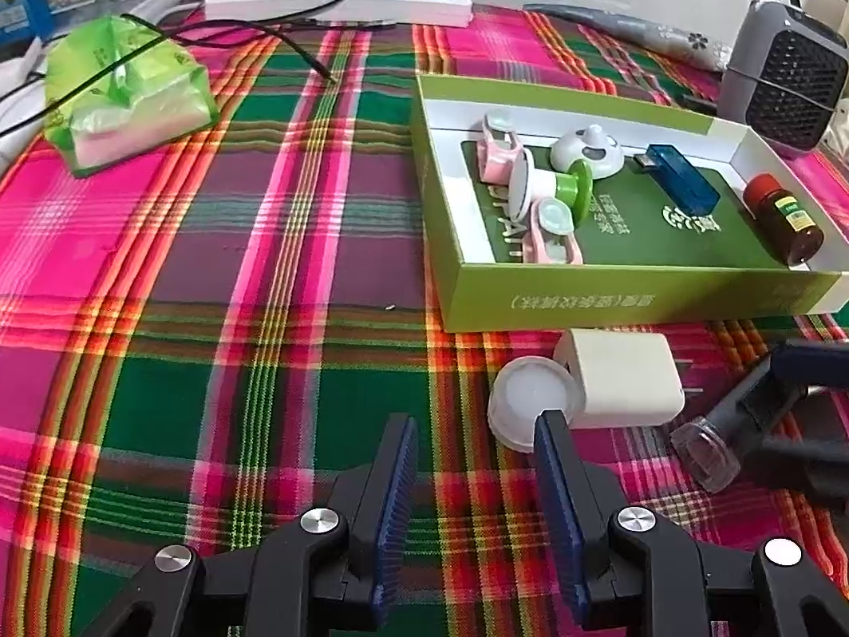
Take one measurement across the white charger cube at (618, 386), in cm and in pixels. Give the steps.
True size ≈ 3.3 cm
Opposite edges: (617, 331), (620, 427)
Apparent size = √((620 - 617)² + (427 - 331)²) = 96 px
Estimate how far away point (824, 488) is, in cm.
10.5
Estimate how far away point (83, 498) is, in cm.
11.0
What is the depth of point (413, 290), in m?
0.189
